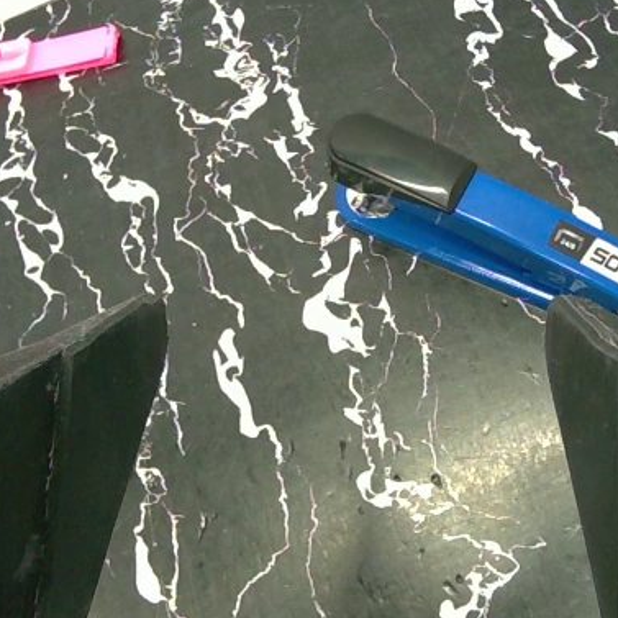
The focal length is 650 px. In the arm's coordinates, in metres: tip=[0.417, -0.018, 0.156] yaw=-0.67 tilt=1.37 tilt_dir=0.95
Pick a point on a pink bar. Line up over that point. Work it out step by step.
Pink bar: pixel (7, 63)
Spot straight below the gripper: (425, 427)
Offset right in the image ~ -0.248 m
Offset up in the image ~ 0.222 m
Image right, in the arm's axes = (cos(yaw), sin(yaw)) = (cos(-0.67), sin(-0.67)) = (0.784, -0.621)
Image up, in the arm's axes = (-sin(yaw), cos(yaw)) = (0.621, 0.784)
Move = offset right * image right + offset up * image up = -0.248 * (0.784, -0.621) + 0.222 * (0.621, 0.784) = (-0.057, 0.328) m
Goal = tip + move = (0.417, -0.018) + (-0.057, 0.328) = (0.360, 0.310) m
Distance to move = sqrt((-0.057)**2 + 0.328**2) = 0.333 m
Already lined up (within 0.02 m)? 0.333 >= 0.02, so no
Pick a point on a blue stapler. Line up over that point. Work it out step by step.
Blue stapler: pixel (412, 194)
Spot straight below the gripper: (425, 427)
Offset right in the image ~ 0.004 m
Offset up in the image ~ 0.081 m
Image right, in the arm's axes = (cos(yaw), sin(yaw)) = (cos(-0.67), sin(-0.67)) = (0.784, -0.621)
Image up, in the arm's axes = (-sin(yaw), cos(yaw)) = (0.621, 0.784)
Move = offset right * image right + offset up * image up = 0.004 * (0.784, -0.621) + 0.081 * (0.621, 0.784) = (0.053, 0.061) m
Goal = tip + move = (0.417, -0.018) + (0.053, 0.061) = (0.470, 0.043) m
Distance to move = sqrt(0.053**2 + 0.061**2) = 0.081 m
Already lined up (within 0.02 m)? 0.081 >= 0.02, so no
